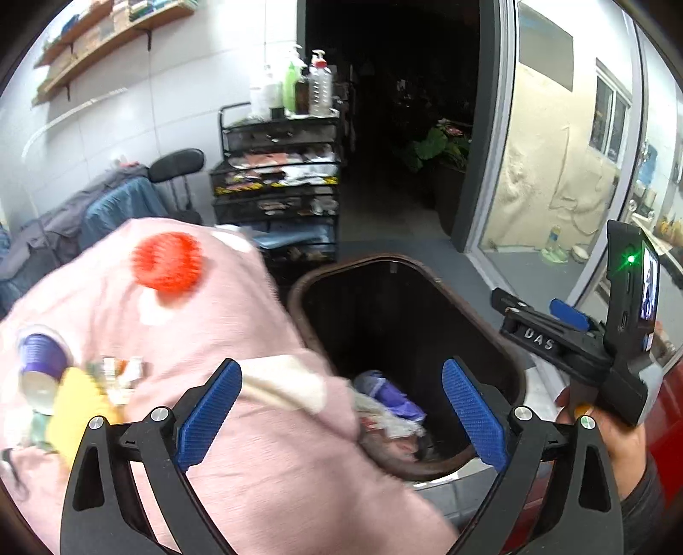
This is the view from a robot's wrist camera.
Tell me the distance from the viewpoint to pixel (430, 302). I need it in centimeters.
37.7 centimeters
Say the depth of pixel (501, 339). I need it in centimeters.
27.8 centimeters
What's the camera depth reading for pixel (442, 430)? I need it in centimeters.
40.2 centimeters
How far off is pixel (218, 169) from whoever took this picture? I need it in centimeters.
58.8 centimeters
